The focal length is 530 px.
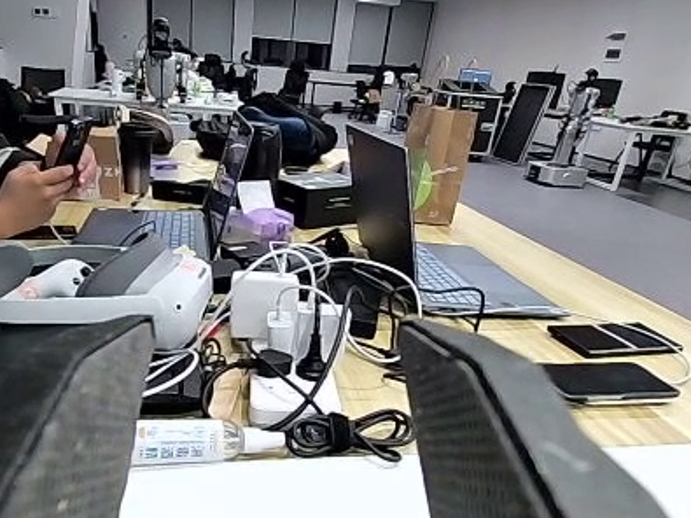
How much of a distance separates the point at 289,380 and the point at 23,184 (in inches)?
22.47

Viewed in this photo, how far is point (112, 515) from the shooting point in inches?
2.96

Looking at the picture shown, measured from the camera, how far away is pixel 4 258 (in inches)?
23.34

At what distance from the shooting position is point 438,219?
4.662ft

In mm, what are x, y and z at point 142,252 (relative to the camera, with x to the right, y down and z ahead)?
(-214, -7, 541)

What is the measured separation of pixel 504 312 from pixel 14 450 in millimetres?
856

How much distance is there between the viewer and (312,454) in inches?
18.18

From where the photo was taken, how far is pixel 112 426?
7.7cm

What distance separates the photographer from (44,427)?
5.8 centimetres

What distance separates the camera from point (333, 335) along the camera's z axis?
56.3 centimetres

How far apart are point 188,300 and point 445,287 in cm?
51.6

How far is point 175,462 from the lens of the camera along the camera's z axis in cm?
41.6

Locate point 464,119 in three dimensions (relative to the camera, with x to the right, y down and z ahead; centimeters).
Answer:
(27.5, -32.5, 135.3)

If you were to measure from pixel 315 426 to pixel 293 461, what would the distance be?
0.04 metres

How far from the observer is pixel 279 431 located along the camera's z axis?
474 millimetres

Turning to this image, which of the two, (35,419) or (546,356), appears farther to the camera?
(546,356)

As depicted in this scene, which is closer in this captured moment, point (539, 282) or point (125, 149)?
point (539, 282)

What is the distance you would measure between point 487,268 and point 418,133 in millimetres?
505

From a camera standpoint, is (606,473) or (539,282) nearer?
(606,473)

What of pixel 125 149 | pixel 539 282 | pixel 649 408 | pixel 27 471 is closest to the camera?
pixel 27 471

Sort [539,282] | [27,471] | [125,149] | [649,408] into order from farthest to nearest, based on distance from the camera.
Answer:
[125,149] → [539,282] → [649,408] → [27,471]

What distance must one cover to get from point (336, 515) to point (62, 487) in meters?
0.39

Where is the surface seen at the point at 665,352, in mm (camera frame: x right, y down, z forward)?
(447, 136, 804)
